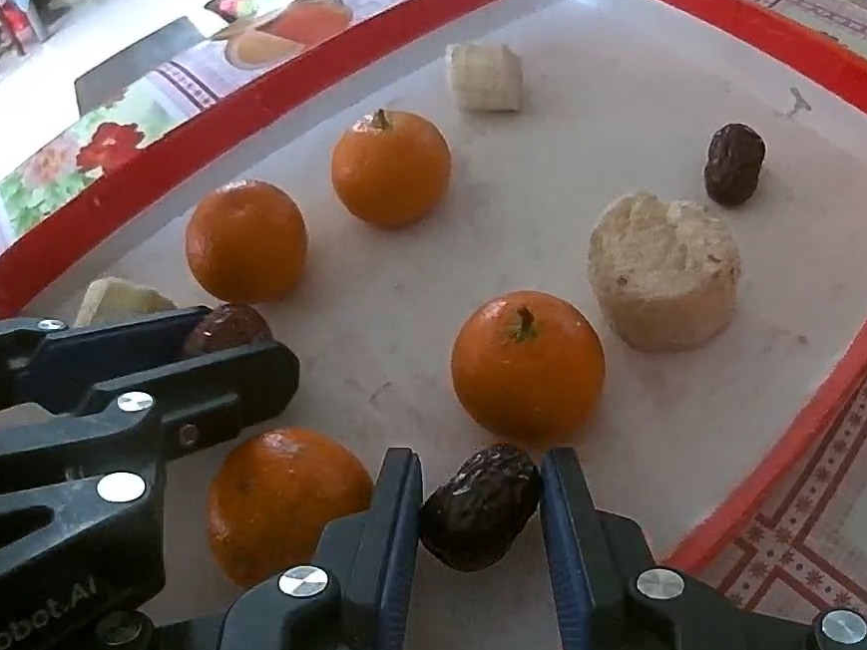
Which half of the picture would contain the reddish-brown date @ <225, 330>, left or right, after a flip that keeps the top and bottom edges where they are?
Right
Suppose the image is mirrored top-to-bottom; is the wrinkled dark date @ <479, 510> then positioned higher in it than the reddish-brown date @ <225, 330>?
Yes
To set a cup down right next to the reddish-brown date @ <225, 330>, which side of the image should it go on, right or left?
Left
